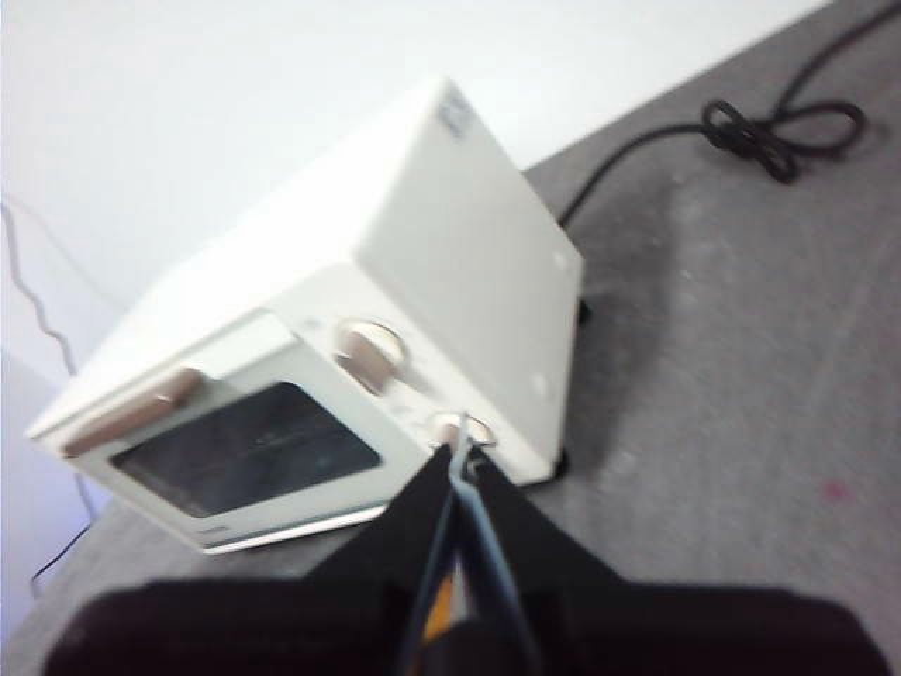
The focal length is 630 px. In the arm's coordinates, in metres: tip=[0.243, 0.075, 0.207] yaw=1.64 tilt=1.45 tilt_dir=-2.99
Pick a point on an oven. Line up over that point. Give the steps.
Oven: at (424, 269)
Spot straight below the gripper: below the image
Error right in the image: about -0.040 m
Error up in the image: about 0.196 m
Image right, in the arm's axes = (cos(yaw), sin(yaw)) = (cos(1.64), sin(1.64)) = (-0.069, 0.998)
Image up, in the arm's axes = (-sin(yaw), cos(yaw)) = (-0.998, -0.069)
Move = error right * image right + error up * image up = -0.040 * (-0.069, 0.998) + 0.196 * (-0.998, -0.069) = (-0.193, -0.053) m
New position = tip + move = (0.243, 0.075) + (-0.193, -0.053) = (0.050, 0.022) m
Distance to move = sqrt((-0.193)^2 + (-0.053)^2) = 0.200 m
Already lined up (within 0.02 m)? 0.200 >= 0.02, so no
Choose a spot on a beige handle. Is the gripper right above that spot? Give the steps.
Beige handle: at (131, 411)
Spot straight below the gripper: below the image
Error right in the image: about -0.232 m
Error up in the image: about 0.196 m
Image right, in the arm's axes = (cos(yaw), sin(yaw)) = (cos(1.64), sin(1.64)) = (-0.069, 0.998)
Image up, in the arm's axes = (-sin(yaw), cos(yaw)) = (-0.998, -0.069)
Move = error right * image right + error up * image up = -0.232 * (-0.069, 0.998) + 0.196 * (-0.998, -0.069) = (-0.180, -0.245) m
New position = tip + move = (0.243, 0.075) + (-0.180, -0.245) = (0.063, -0.170) m
Distance to move = sqrt((-0.180)^2 + (-0.245)^2) = 0.304 m
Lined up (within 0.02 m)? 0.304 >= 0.02, so no
